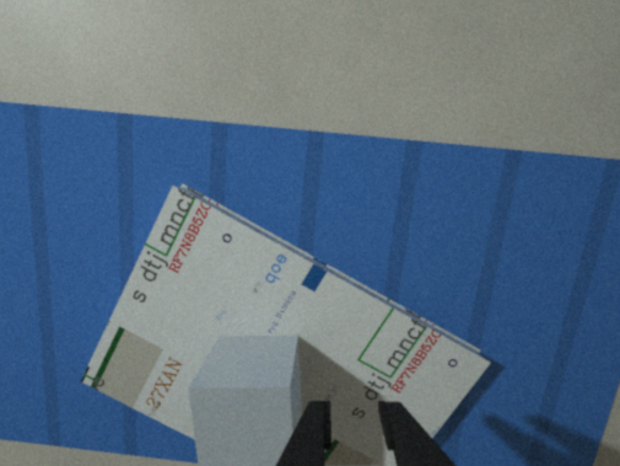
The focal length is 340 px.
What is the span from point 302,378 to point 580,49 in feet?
0.84

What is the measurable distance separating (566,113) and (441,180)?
80 millimetres

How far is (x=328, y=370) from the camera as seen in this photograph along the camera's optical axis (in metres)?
0.23

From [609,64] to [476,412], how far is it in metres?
0.23

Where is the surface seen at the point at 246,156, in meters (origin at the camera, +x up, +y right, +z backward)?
(0.048, -0.040, -0.214)

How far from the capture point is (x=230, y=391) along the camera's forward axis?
0.17 meters

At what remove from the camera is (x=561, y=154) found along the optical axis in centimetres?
20.6

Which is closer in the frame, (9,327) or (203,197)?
(203,197)

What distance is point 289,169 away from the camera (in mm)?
215

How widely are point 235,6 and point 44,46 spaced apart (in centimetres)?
11.9

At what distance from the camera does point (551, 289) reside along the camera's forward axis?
224 millimetres

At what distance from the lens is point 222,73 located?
0.21m

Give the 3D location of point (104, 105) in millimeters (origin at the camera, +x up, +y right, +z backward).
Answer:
(80, -128, -213)

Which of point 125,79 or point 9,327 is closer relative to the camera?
point 125,79

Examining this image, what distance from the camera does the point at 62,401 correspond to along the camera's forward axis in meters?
0.26

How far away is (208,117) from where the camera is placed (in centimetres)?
21.2
